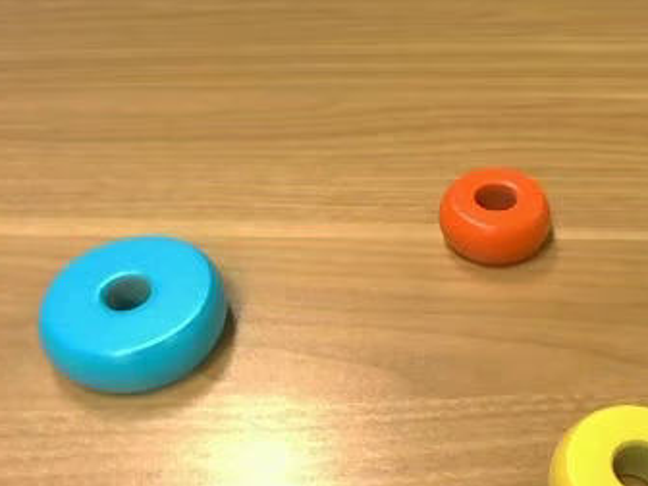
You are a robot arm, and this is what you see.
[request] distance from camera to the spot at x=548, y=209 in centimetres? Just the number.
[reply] 28.5
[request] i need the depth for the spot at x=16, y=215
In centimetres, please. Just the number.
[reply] 33.6
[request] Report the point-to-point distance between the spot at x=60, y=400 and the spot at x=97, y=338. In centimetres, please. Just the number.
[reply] 2.7
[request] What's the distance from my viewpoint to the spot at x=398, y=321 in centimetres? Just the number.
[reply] 27.1
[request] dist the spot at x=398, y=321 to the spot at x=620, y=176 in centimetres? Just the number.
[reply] 13.0
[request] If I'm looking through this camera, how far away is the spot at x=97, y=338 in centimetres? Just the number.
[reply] 25.0
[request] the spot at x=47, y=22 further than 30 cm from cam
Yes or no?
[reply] yes
